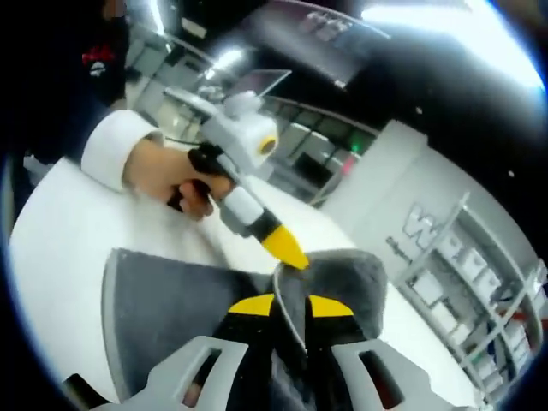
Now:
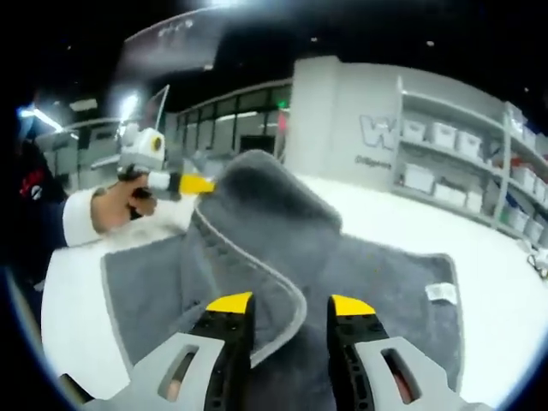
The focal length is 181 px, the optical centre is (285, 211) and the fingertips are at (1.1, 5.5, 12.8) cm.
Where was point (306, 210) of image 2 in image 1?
[368, 323]
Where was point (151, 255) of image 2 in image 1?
[182, 282]
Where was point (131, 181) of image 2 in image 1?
[203, 171]
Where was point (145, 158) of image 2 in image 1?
[241, 154]
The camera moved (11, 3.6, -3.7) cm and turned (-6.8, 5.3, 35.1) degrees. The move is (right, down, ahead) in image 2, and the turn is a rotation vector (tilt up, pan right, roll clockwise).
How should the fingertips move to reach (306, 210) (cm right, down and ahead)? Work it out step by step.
Match in image 1: (368, 323)
Lens distortion: too large to triangulate
Depth ≈ 23.9 cm
Right of the camera = (x − centre x) × depth / focal length = (306 − 285) × 23.9 / 181 = 2.8 cm
Down from the camera = (y − centre y) × depth / focal length = (210 − 211) × 23.9 / 181 = -0.1 cm
From the fingertips = (right, down, depth) − fingertips = (2.8, -0.1, 23.9) − (1.1, 5.5, 12.8) = (1.7, -5.6, 11.1) cm
Would the fingertips close on that exact spot? no
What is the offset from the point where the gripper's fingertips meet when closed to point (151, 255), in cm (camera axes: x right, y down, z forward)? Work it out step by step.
Match in image 1: (182, 282)
Lens distortion: too large to triangulate
Depth ≈ 17.0 cm
Right of the camera ≈ -16.1 cm
Down from the camera ≈ 5.4 cm
From the fingertips = (right, down, depth) − fingertips = (-16.1, 5.4, 17.0) − (1.1, 5.5, 12.8) = (-17.2, -0.1, 4.2) cm
Would the fingertips close on that exact spot? no
